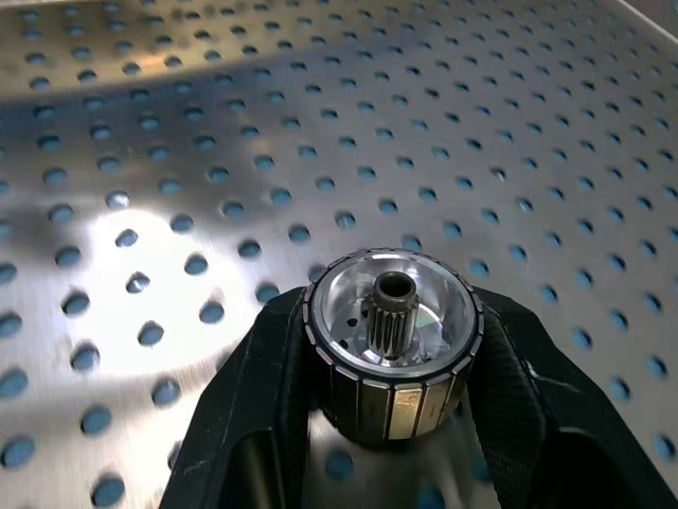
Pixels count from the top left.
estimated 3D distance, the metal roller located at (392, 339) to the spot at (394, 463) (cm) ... 3.5
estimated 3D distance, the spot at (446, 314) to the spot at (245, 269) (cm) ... 6.1
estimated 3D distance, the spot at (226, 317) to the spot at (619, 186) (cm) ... 15.0
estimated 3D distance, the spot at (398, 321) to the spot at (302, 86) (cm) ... 12.7
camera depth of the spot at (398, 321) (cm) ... 7.6
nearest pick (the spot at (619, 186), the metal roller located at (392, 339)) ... metal roller located at (392, 339)
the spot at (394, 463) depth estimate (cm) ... 9.3
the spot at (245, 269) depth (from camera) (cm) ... 12.0
